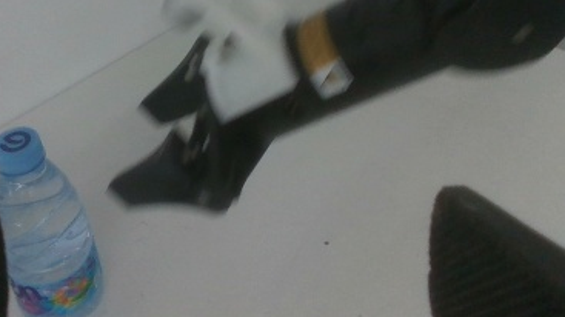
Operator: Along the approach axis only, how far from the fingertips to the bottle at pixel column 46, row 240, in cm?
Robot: about 28.5 centimeters
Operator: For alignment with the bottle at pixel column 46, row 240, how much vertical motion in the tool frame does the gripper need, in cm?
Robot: 20.6 centimeters down
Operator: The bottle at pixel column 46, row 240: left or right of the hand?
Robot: left
